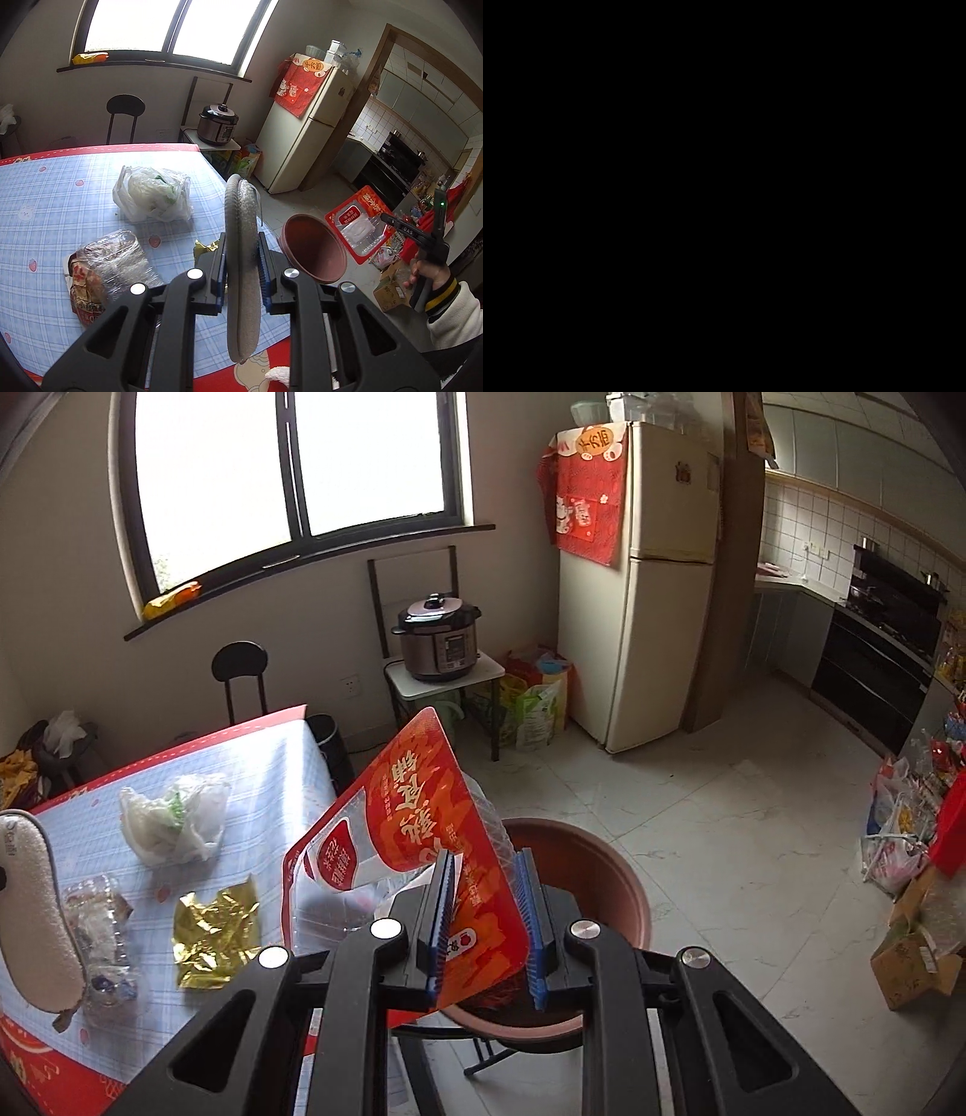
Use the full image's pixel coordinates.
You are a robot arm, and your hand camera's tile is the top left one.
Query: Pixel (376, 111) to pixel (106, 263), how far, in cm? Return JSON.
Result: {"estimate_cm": 410}
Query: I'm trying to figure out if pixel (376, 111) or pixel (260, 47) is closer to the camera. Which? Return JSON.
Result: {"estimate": "pixel (260, 47)"}
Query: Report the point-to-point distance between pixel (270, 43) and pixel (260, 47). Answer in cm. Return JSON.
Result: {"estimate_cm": 12}
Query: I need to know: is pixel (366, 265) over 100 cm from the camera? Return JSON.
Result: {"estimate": true}
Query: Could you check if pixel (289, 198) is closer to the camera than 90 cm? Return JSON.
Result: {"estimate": false}
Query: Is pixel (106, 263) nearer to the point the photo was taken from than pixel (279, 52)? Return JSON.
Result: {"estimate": true}
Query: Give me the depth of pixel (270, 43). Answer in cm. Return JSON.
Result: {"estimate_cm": 126}
